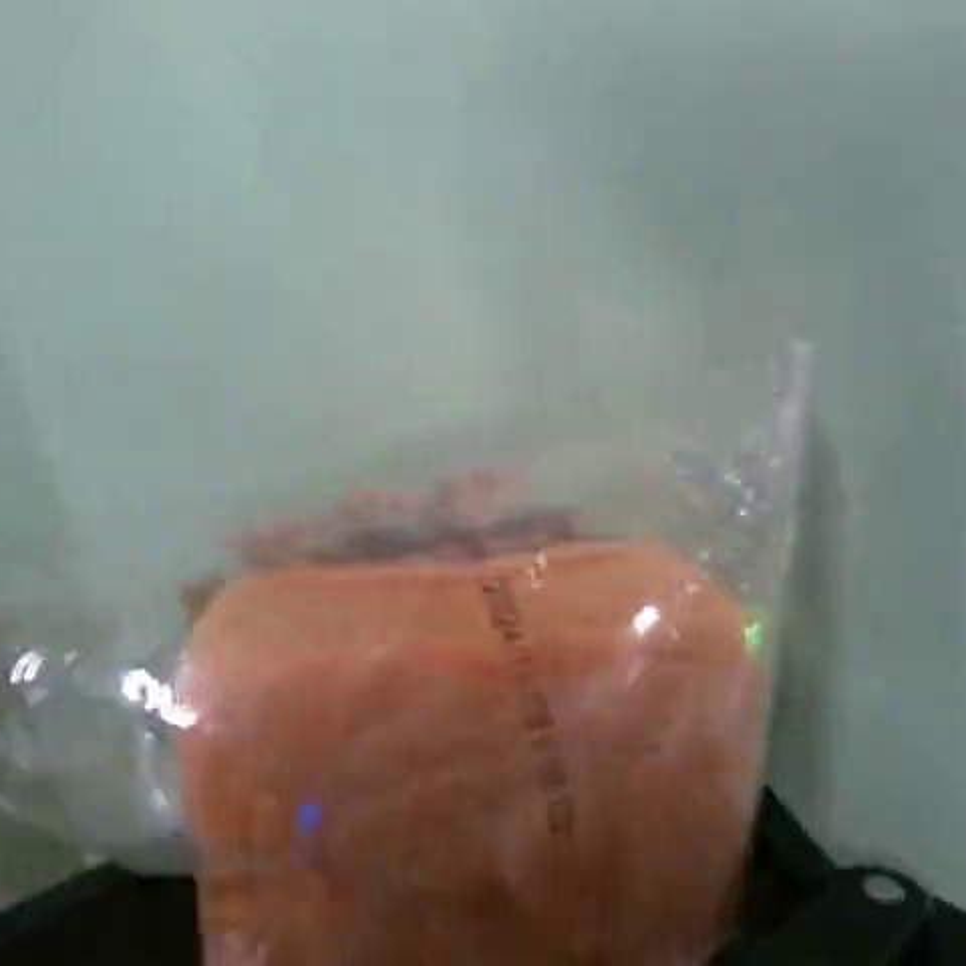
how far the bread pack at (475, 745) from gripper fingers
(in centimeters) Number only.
5.7

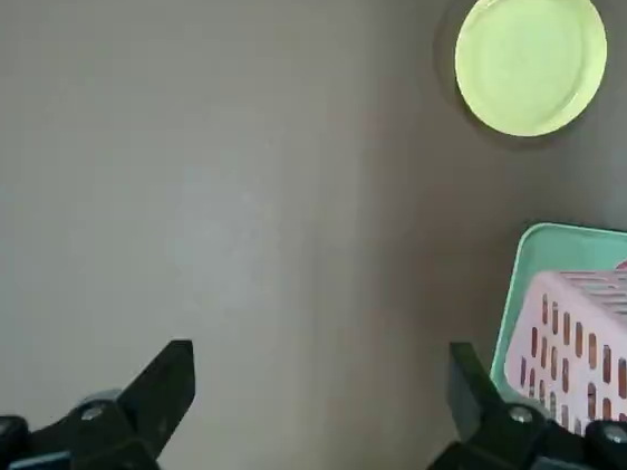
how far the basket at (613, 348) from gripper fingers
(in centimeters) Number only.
25.7

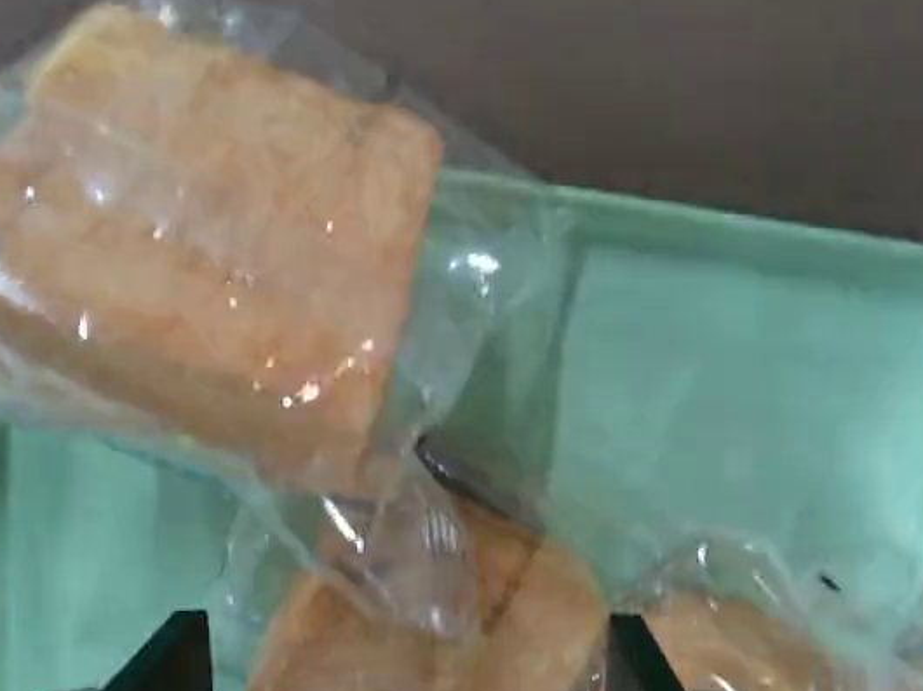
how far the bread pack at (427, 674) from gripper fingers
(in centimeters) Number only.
1.5

